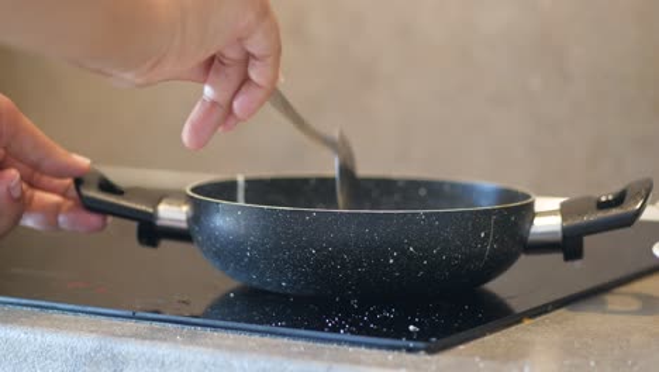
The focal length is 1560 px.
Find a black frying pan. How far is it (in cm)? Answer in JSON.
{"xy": [363, 234], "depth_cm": 97.1}
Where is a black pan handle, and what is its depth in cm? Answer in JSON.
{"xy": [587, 219], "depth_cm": 105.1}
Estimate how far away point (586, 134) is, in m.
1.591
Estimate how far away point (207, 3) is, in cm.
96.3
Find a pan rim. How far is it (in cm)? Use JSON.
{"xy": [524, 197], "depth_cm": 112.1}
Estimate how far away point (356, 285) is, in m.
0.986
